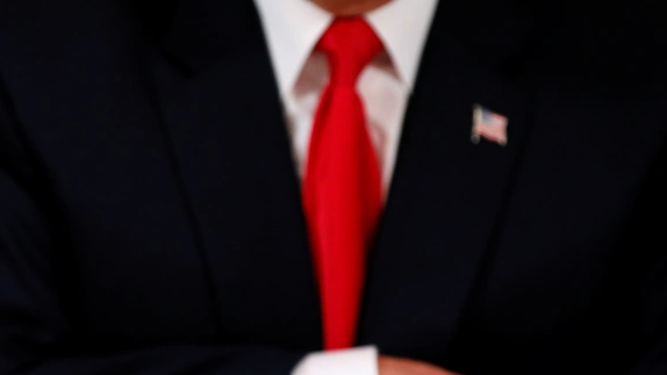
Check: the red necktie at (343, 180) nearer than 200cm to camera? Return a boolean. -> true
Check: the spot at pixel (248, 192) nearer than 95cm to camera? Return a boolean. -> false
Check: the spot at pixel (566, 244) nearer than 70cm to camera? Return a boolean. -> false
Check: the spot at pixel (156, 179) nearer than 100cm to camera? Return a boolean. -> false
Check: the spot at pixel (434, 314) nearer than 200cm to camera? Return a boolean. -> true
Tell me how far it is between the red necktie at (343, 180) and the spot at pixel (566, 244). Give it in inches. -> 8.0in
